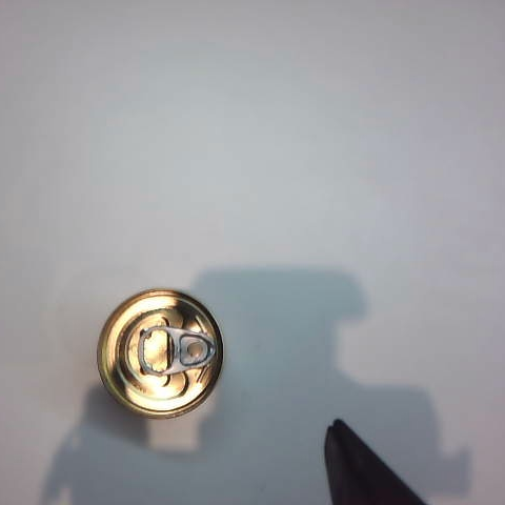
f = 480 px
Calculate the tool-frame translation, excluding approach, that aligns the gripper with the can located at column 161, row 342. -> 0.3 in to the left, 2.4 in down
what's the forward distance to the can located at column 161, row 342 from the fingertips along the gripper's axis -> Roughly 3.7 in
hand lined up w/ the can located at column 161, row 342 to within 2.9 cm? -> No
